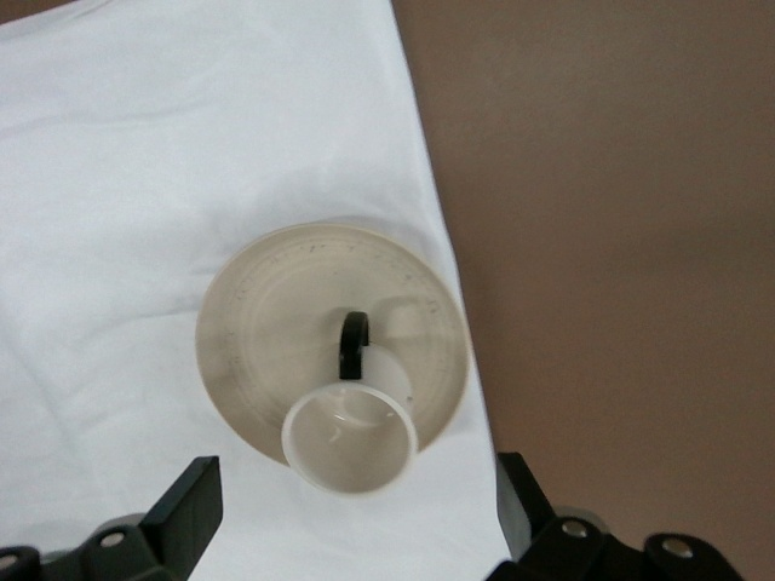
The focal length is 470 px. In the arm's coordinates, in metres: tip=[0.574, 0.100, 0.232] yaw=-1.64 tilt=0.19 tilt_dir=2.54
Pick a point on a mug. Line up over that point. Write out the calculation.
Mug: pixel (352, 437)
Going straight down, the gripper lands at: (400, 289)
Error right in the image ~ -0.041 m
Error up in the image ~ -0.131 m
Image right, in the arm's axes = (cos(yaw), sin(yaw)) = (cos(-1.64), sin(-1.64)) = (-0.069, -0.998)
Image up, in the arm's axes = (-sin(yaw), cos(yaw)) = (0.998, -0.069)
Move = error right * image right + error up * image up = -0.041 * (-0.069, -0.998) + (-0.131) * (0.998, -0.069) = (-0.128, 0.050) m
Target = tip + move = (0.574, 0.100) + (-0.128, 0.050) = (0.446, 0.150) m
Length of the move = sqrt((-0.128)**2 + 0.050**2) = 0.137 m
Lined up to begin with (within 0.02 m)? 0.137 >= 0.02, so no
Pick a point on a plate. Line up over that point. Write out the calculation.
Plate: pixel (262, 321)
Going straight down, the gripper lands at: (400, 289)
Error right in the image ~ -0.118 m
Error up in the image ~ -0.030 m
Image right, in the arm's axes = (cos(yaw), sin(yaw)) = (cos(-1.64), sin(-1.64)) = (-0.069, -0.998)
Image up, in the arm's axes = (-sin(yaw), cos(yaw)) = (0.998, -0.069)
Move = error right * image right + error up * image up = -0.118 * (-0.069, -0.998) + (-0.030) * (0.998, -0.069) = (-0.022, 0.120) m
Target = tip + move = (0.574, 0.100) + (-0.022, 0.120) = (0.552, 0.220) m
Length of the move = sqrt((-0.022)**2 + 0.120**2) = 0.122 m
Lined up to begin with (within 0.02 m)? 0.122 >= 0.02, so no
